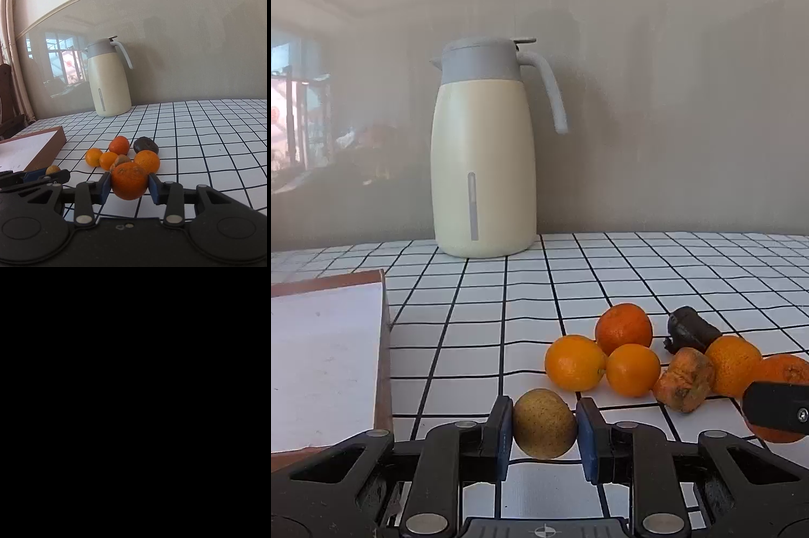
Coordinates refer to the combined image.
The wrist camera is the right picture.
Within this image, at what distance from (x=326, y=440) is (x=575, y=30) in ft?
1.943

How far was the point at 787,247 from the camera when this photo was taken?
537 mm

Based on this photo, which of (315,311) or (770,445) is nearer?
(770,445)

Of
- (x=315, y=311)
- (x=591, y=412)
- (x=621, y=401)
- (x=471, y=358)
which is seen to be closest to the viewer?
(x=591, y=412)

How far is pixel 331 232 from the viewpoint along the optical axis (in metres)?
0.601

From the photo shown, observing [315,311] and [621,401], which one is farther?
[315,311]

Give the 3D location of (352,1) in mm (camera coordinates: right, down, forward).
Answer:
(-296, -437, 490)

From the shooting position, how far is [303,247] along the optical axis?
1.984 ft

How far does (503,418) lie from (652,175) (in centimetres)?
55.2

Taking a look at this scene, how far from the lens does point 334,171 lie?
57.4 centimetres

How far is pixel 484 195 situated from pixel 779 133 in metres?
0.511

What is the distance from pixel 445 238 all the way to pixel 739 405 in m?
0.385

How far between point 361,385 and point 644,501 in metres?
0.222

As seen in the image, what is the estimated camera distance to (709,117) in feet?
1.884

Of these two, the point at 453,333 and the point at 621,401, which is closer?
the point at 621,401

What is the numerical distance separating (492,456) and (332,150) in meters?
0.615

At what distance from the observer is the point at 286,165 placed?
563mm

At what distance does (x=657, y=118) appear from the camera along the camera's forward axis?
22.59 inches

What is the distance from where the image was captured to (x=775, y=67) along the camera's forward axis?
546mm

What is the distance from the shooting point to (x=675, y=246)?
0.531 meters

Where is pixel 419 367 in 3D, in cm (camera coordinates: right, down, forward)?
(-8.3, 6.6, 26.2)

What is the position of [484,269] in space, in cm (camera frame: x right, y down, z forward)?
(-6.2, 0.1, 45.0)

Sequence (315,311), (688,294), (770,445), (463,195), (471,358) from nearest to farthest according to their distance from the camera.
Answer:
(770,445) → (471,358) → (315,311) → (688,294) → (463,195)
